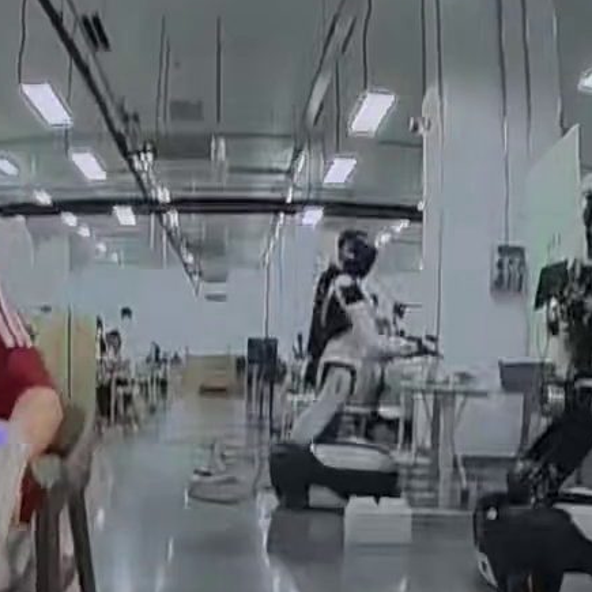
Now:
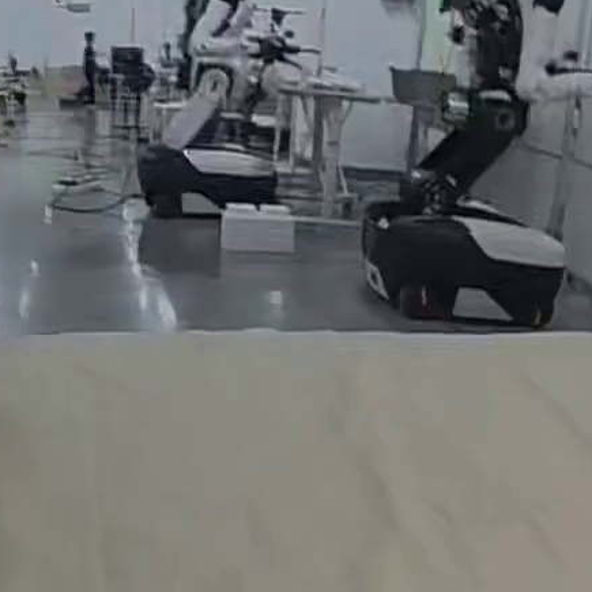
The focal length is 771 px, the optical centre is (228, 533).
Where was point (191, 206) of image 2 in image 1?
[317, 499]
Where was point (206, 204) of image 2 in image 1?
[331, 498]
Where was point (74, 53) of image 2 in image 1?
[217, 349]
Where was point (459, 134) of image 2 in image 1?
[559, 423]
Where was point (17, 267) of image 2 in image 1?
[153, 550]
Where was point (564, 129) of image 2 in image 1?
out of view
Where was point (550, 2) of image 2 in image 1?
out of view
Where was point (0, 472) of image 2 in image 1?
out of view
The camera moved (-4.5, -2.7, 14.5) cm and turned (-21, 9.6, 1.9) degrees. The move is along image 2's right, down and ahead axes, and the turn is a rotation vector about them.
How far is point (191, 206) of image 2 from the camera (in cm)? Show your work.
Match in image 1: (317, 499)
Lens distortion: too large to triangulate
Depth by eye ≈ 361.0 cm
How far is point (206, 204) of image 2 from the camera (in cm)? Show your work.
Match in image 1: (331, 498)
Lens distortion: too large to triangulate
Depth by eye ≈ 357.8 cm
